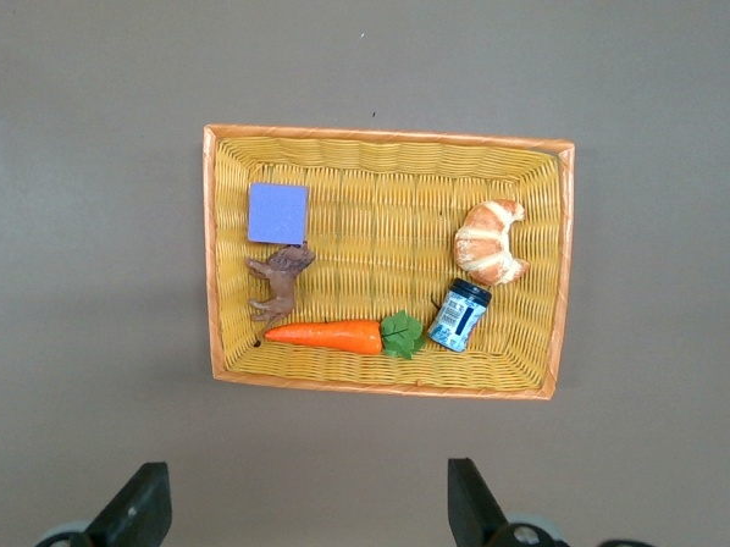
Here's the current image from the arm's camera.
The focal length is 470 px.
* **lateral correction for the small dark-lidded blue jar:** right
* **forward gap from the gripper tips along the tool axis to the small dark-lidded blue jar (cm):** 37
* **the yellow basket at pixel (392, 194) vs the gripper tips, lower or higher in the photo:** higher
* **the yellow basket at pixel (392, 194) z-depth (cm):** 56
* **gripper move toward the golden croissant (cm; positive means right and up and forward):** (+17, +7, +37)
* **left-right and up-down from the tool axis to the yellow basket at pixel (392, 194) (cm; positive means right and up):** (+7, +13)
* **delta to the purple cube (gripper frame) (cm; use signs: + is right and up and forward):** (-5, +11, +35)
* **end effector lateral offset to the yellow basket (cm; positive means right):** +7
